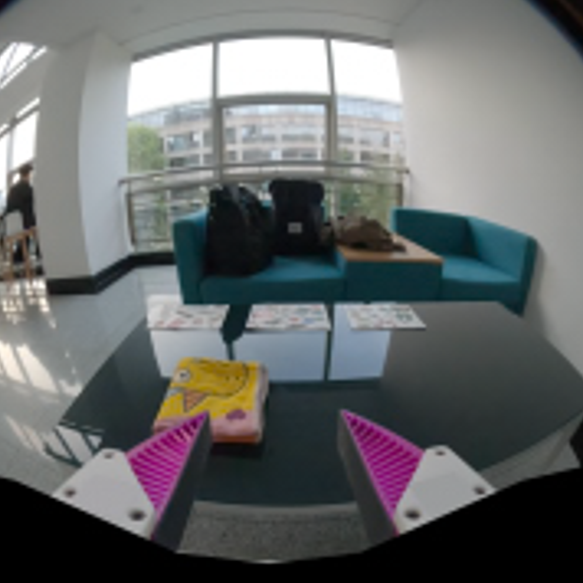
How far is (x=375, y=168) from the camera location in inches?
111.38

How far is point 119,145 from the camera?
2463 mm

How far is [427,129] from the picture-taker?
6.920 feet

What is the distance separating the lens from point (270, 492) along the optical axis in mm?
291

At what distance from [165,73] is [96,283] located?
2540mm

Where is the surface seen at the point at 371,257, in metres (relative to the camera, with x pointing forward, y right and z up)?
(1.135, 0.328, 0.142)

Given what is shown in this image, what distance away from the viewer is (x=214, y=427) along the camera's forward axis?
1.186 feet

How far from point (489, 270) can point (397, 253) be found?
2.181 feet

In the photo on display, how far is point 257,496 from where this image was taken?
28.5 cm

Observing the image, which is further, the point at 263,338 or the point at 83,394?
the point at 263,338

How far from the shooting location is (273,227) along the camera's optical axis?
4.806ft

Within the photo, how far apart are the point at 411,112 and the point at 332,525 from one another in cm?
326.8

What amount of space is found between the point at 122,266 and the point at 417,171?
3254mm

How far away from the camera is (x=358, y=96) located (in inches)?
100.35

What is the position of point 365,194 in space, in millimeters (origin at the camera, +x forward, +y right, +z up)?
(2944, 815, 1055)

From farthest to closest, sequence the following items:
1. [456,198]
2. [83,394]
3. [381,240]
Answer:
1. [456,198]
2. [381,240]
3. [83,394]

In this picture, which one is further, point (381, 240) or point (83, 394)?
point (381, 240)

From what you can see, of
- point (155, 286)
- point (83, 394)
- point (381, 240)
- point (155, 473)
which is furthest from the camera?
point (155, 286)

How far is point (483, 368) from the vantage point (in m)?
0.511

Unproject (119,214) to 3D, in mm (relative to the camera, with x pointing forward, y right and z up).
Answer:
(2671, -1873, 877)

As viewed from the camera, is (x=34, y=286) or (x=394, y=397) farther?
(x=34, y=286)

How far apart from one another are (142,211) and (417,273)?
9.768 ft

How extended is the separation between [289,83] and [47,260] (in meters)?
3.210
